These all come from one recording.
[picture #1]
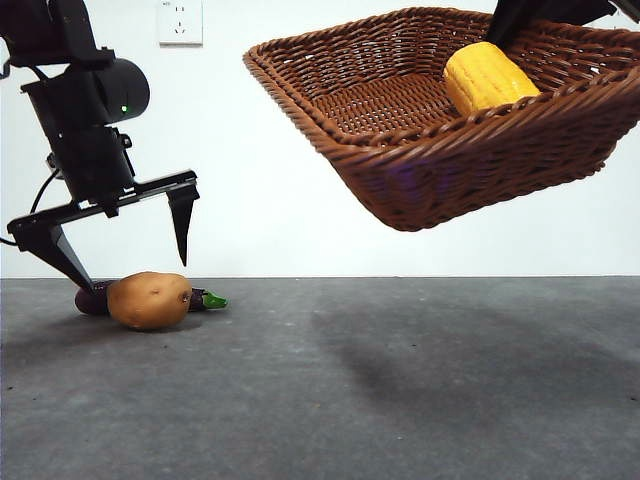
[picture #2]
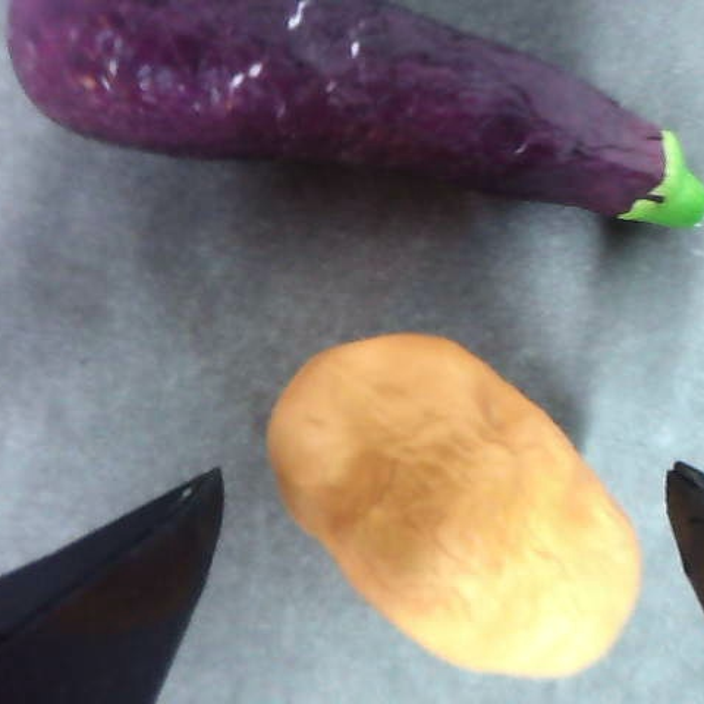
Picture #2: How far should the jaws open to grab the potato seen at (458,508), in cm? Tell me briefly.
In reality, the potato seen at (458,508) is 5.4cm wide.
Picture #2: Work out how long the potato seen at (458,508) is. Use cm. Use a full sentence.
The true length of the potato seen at (458,508), not its pixel size, is 9.1cm.
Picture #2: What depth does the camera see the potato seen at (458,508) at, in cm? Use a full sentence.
The camera's distance to the potato seen at (458,508) comes out to 13.1cm.
